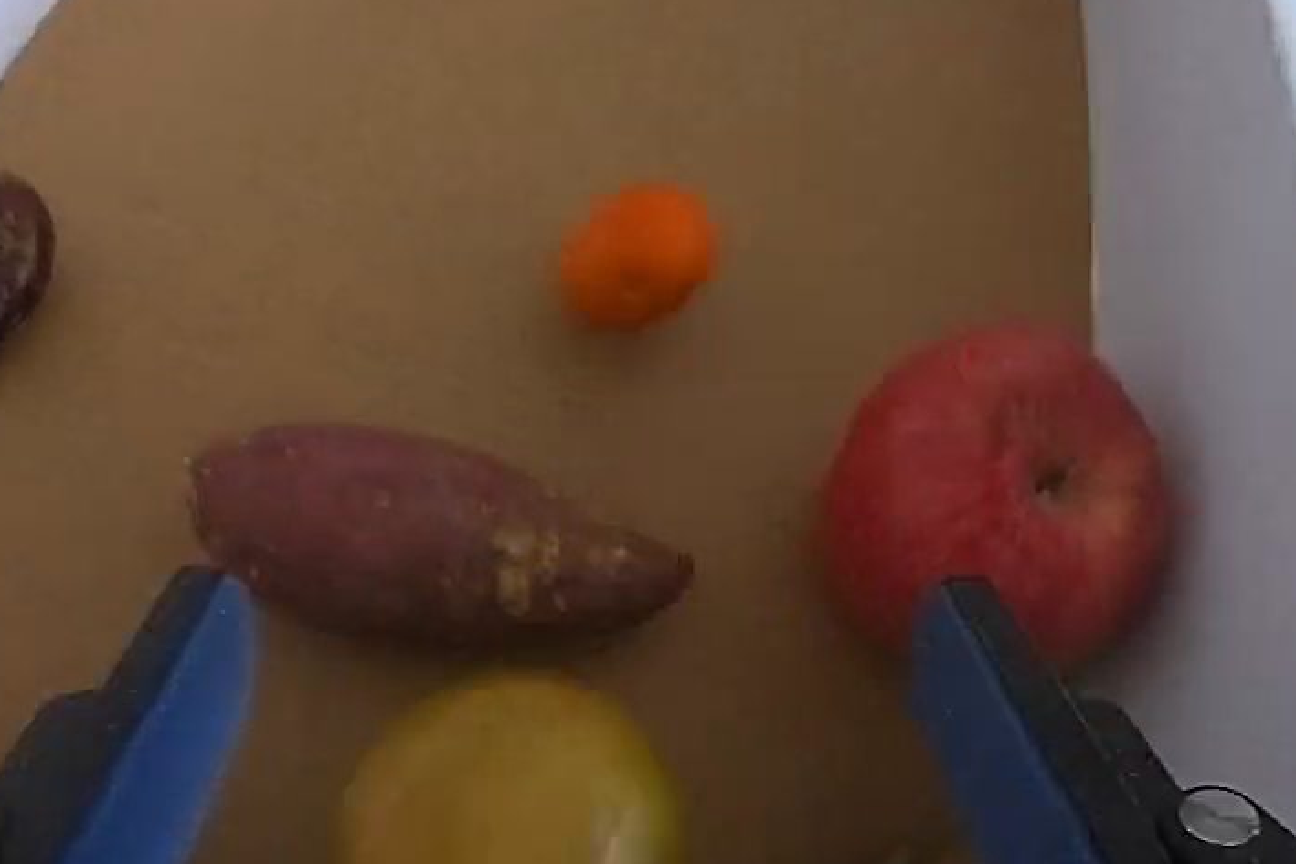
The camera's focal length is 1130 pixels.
Question: To bring the brown sweet potato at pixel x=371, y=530 toward the orange at pixel x=646, y=249, should the gripper drag it leftward in the image?
Answer: No.

Question: Turn the image a quarter turn anticlockwise: which of the orange at pixel x=646, y=249 or the brown sweet potato is then nearer the right-hand edge?
Answer: The brown sweet potato.

Question: To centre the brown sweet potato in a zoomed-in view, which direction should the image itself be dragged, left or right?
Answer: Right.

